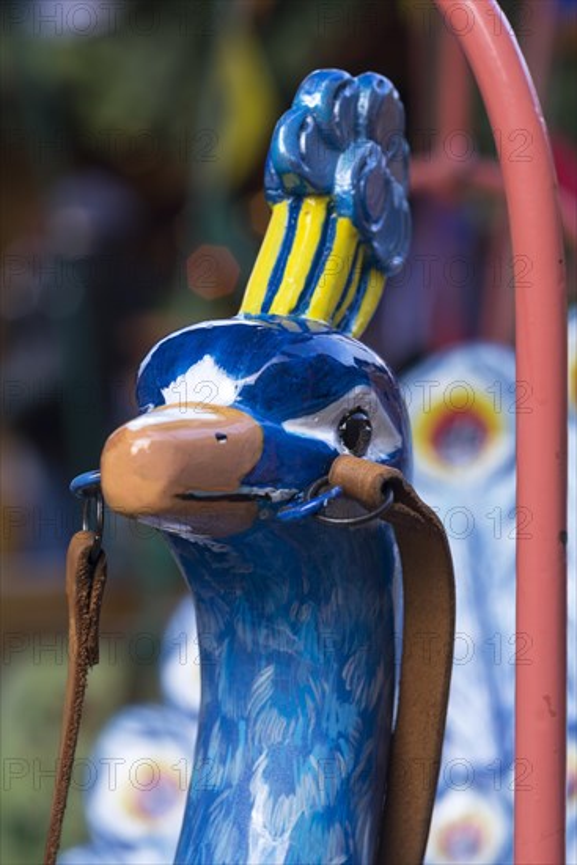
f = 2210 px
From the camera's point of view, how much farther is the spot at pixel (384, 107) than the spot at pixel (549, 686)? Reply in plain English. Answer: Roughly 0.213 meters farther from the camera.
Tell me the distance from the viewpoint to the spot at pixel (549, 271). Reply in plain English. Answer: Roughly 1.102 meters from the viewpoint.
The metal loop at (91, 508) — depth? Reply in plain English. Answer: The depth is 1.194 meters.
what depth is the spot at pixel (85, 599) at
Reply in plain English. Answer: Roughly 1.191 meters from the viewpoint.
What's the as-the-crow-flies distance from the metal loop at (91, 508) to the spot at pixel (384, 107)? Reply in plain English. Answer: ~0.304 meters
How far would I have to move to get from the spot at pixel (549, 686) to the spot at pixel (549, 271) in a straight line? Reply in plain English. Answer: Close to 0.206 meters.
